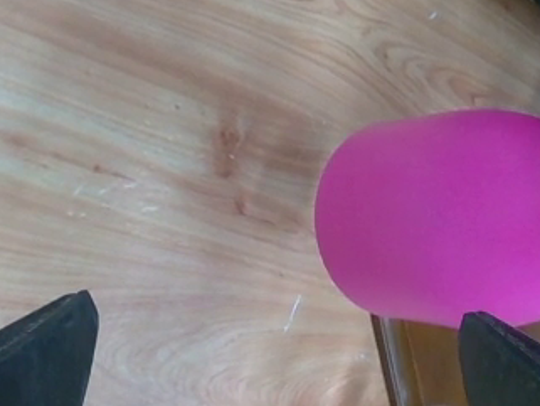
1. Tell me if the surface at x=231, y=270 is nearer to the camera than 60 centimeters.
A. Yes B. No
A. Yes
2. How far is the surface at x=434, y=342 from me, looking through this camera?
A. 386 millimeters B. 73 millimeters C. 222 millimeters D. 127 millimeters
A. 386 millimeters
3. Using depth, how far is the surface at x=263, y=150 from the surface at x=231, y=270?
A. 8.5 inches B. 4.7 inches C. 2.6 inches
C. 2.6 inches
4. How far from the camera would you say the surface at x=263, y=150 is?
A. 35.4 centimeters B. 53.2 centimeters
A. 35.4 centimeters
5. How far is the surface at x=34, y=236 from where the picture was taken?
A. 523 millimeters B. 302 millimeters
B. 302 millimeters
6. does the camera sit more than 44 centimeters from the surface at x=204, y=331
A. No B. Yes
A. No
